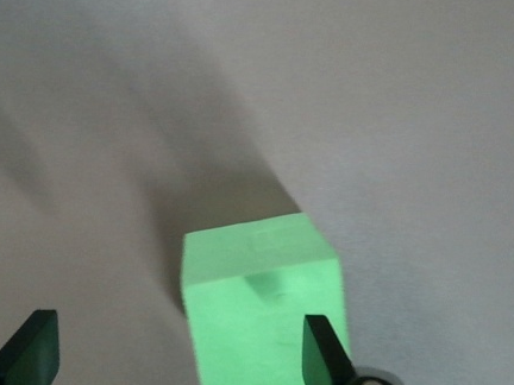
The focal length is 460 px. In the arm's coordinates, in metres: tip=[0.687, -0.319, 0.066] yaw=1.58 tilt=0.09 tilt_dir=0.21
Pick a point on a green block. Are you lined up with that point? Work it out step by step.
Green block: at (255, 276)
Spot straight below the gripper: (181, 325)
Error right in the image ≈ 0.028 m
Error up in the image ≈ 0.019 m
Image right, in the arm's axes = (cos(yaw), sin(yaw)) = (cos(1.58), sin(1.58)) = (-0.009, 1.000)
Image up, in the arm's axes = (-sin(yaw), cos(yaw)) = (-1.000, -0.009)
Move = error right · image right + error up · image up = 0.028 · (-0.009, 1.000) + 0.019 · (-1.000, -0.009) = (-0.019, 0.028) m
New position = tip + move = (0.687, -0.319) + (-0.019, 0.028) = (0.668, -0.291) m
Length of the move = √((-0.019)² + 0.028²) = 0.034 m
Lined up (within 0.02 m)? 0.034 ≥ 0.02, so no
